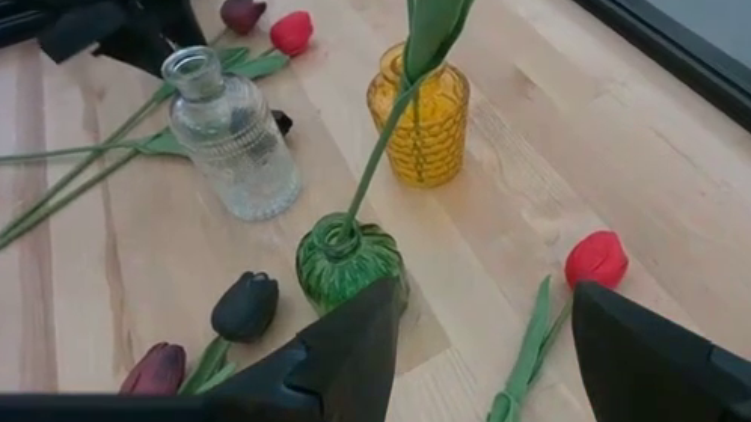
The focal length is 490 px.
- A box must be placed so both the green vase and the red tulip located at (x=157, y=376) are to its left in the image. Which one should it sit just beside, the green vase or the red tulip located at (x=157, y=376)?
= the green vase
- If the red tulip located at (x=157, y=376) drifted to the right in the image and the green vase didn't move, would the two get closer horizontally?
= yes
